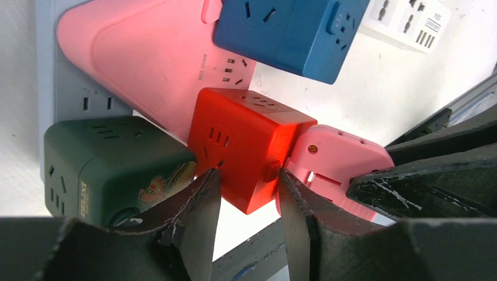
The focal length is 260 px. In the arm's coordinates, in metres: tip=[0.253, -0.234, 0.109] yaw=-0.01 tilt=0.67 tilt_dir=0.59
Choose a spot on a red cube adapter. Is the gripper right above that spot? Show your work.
Red cube adapter: at (247, 128)
Spot straight below the gripper: (248, 170)
Offset right in the picture ≈ 0.003 m
Offset up in the picture ≈ 0.025 m
Picture right, in the arm's axes = (cos(yaw), sin(yaw)) = (cos(-0.01), sin(-0.01)) = (1.000, -0.010)
Picture up, in the arm's axes = (-sin(yaw), cos(yaw)) = (0.010, 1.000)
Move = offset right × picture right + offset up × picture up = 0.003 × (1.000, -0.010) + 0.025 × (0.010, 1.000) = (0.003, 0.025) m
Target = tip + move = (0.253, -0.234) + (0.003, 0.025) = (0.256, -0.209) m
Length of the move = √(0.003² + 0.025²) = 0.025 m
Lined up (within 0.02 m)? 0.025 ≥ 0.02, so no
